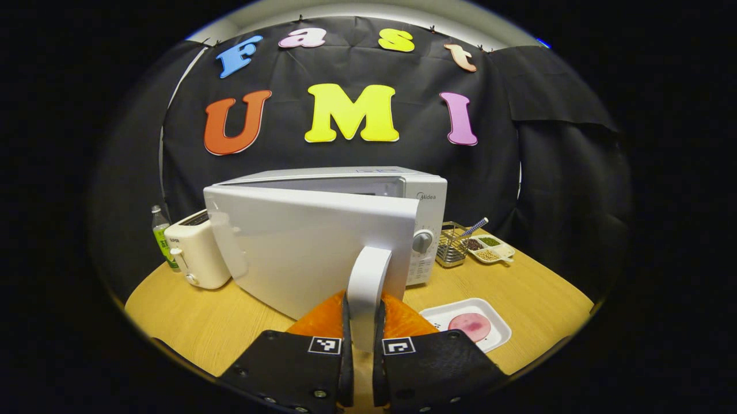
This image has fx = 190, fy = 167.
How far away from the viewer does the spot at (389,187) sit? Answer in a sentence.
From where the picture was taken, the spot at (389,187) is about 28.5 cm away.
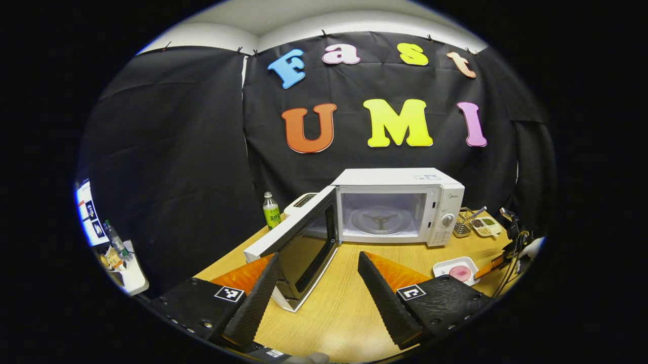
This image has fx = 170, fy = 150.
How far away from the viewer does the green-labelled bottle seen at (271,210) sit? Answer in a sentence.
From where the picture was taken, the green-labelled bottle seen at (271,210) is about 57.0 cm away.
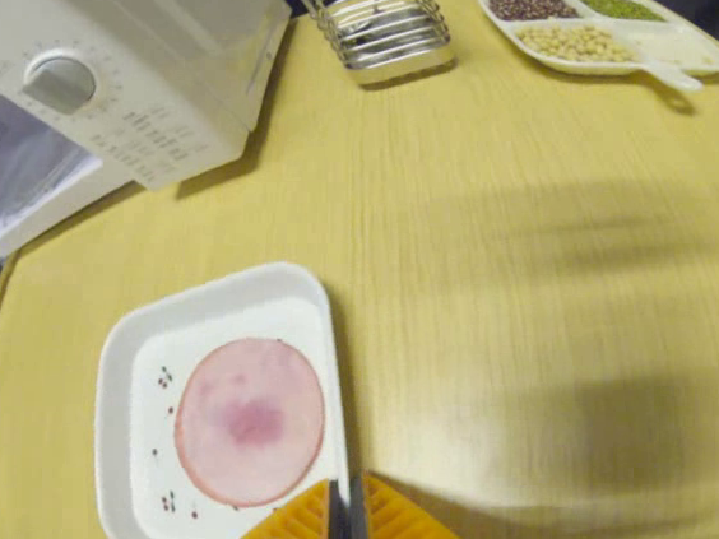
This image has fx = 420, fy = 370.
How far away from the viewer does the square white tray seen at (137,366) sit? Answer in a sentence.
From where the picture was taken, the square white tray seen at (137,366) is about 20.6 cm away.
